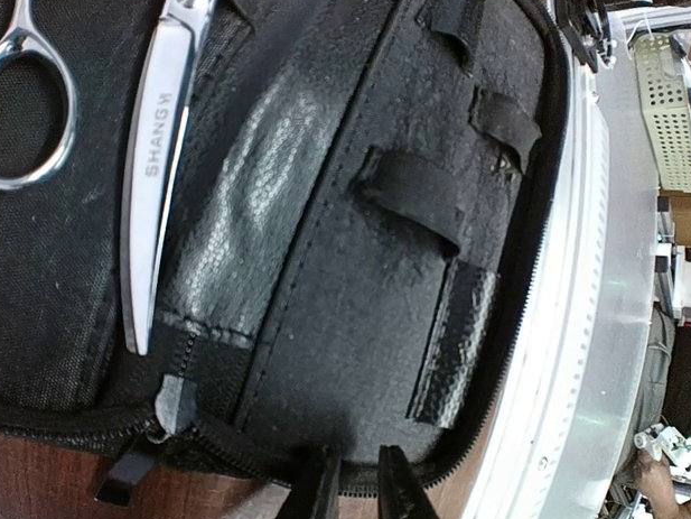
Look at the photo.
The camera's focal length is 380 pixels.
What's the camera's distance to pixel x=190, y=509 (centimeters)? 8 cm
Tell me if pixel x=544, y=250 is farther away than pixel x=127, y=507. yes
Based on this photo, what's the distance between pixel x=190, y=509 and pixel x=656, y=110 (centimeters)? 69 cm
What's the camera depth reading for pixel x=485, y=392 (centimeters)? 13 cm
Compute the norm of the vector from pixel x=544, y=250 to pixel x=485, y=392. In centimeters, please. 10 cm
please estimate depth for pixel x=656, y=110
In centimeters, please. 42 cm
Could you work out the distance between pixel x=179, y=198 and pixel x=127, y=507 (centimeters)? 7 cm
